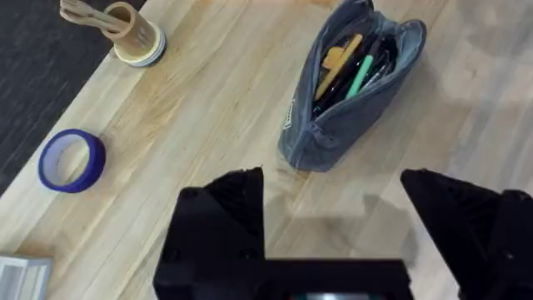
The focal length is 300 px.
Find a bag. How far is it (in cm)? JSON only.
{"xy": [334, 125], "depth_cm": 35.0}
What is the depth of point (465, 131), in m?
0.39
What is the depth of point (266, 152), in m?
0.43
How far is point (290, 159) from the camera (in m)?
0.37
